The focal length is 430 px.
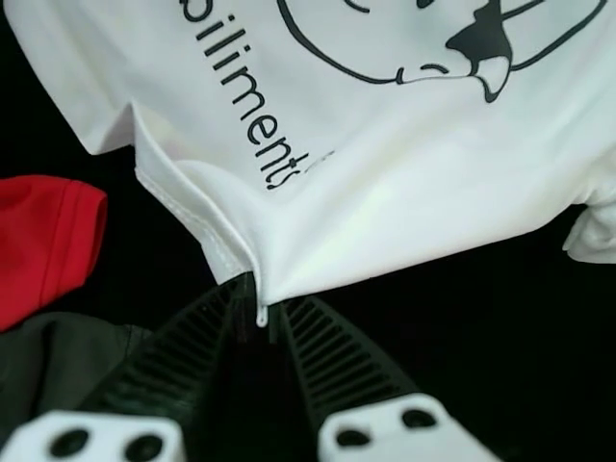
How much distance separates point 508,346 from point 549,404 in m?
0.03

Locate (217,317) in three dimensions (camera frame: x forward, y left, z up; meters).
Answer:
(0.104, 0.021, -0.022)

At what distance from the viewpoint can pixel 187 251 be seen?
9.25 inches

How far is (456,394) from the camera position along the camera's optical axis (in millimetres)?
219

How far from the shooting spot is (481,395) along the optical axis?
218 mm

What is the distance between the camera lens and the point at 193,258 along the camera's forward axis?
0.770 ft

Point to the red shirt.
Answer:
[43,242]

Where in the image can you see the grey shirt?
(57, 362)

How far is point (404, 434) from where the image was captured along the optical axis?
7.0 cm

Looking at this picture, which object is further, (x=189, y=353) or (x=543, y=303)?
(x=543, y=303)

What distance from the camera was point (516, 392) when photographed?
0.21m

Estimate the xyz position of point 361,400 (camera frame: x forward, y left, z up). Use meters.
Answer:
(0.081, -0.010, -0.032)

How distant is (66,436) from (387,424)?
0.168 feet

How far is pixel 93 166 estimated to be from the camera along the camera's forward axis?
0.780ft

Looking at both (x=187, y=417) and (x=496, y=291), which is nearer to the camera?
(x=187, y=417)

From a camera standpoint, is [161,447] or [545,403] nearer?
[161,447]

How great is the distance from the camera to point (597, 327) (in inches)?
8.06
